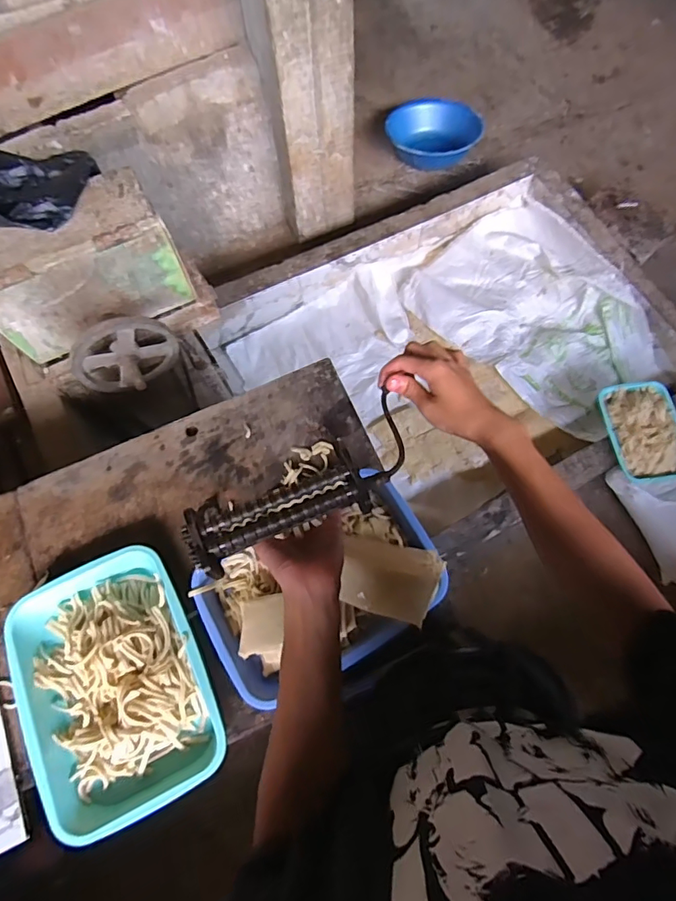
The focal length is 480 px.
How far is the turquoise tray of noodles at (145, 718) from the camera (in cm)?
62.7
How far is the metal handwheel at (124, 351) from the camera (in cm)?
94.0
